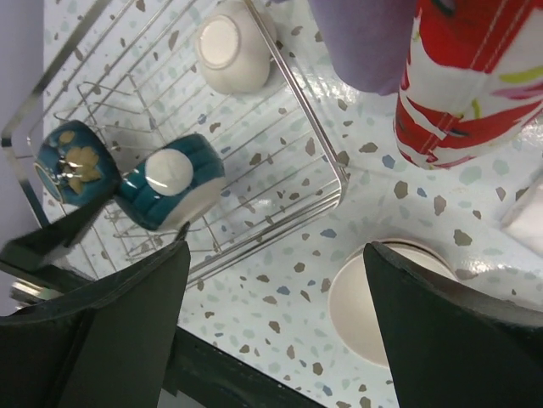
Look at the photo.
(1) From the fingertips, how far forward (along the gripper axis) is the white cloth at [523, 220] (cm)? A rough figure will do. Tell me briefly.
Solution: About 10 cm along the axis.
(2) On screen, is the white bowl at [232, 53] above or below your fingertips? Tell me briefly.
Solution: The white bowl at [232, 53] appears above the fingertips in the frame.
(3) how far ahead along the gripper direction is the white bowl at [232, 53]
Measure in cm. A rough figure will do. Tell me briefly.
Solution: 26 cm from the fingertips.
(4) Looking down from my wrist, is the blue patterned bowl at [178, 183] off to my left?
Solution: yes
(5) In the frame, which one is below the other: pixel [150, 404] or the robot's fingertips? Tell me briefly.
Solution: Pixel [150, 404] appears below the robot's fingertips in the frame.
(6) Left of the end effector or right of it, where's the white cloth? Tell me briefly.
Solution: Right, that's it.
